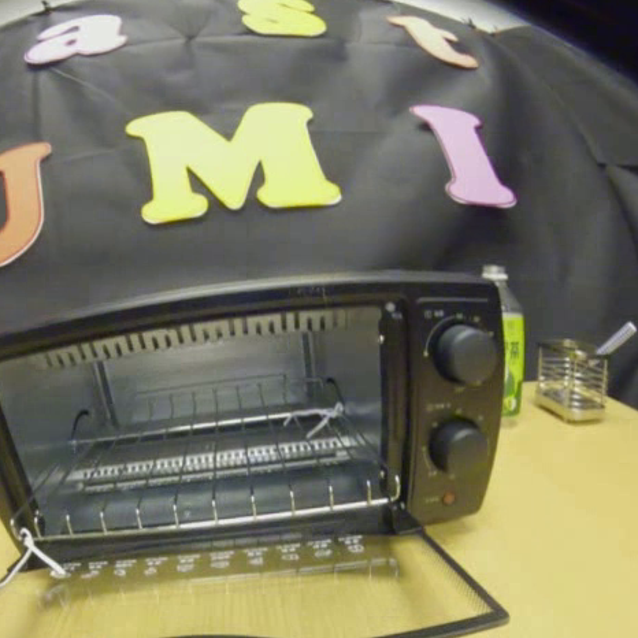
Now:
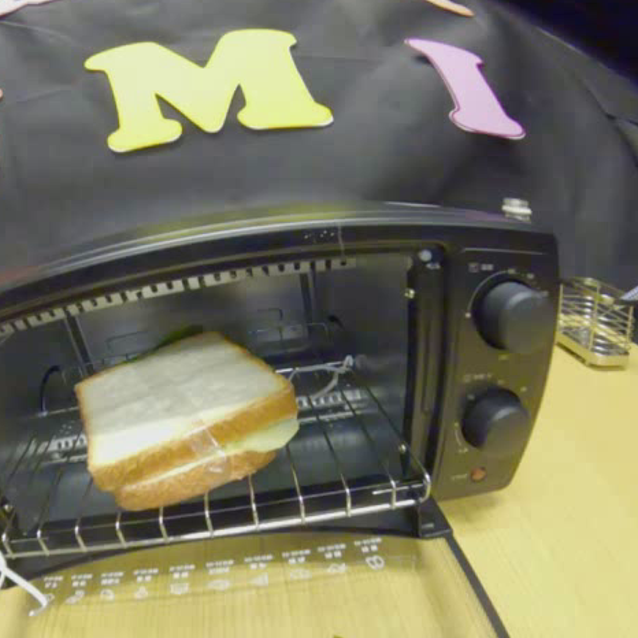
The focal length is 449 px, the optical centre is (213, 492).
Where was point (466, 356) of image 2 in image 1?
[428, 390]
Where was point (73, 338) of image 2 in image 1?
[100, 379]
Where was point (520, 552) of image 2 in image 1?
[500, 572]
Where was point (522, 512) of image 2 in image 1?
[499, 539]
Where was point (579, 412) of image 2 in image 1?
[558, 460]
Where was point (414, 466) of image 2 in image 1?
[391, 487]
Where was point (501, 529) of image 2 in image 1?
[479, 551]
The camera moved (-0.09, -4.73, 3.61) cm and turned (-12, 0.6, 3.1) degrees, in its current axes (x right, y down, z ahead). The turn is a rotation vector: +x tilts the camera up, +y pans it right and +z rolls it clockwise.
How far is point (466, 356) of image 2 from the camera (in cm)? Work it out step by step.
In image 1: (428, 390)
Lens distortion: too large to triangulate
Estimated depth: about 16.8 cm
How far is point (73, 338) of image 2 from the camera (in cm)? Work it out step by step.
In image 1: (100, 379)
Lens distortion: too large to triangulate
Estimated depth: about 37.6 cm
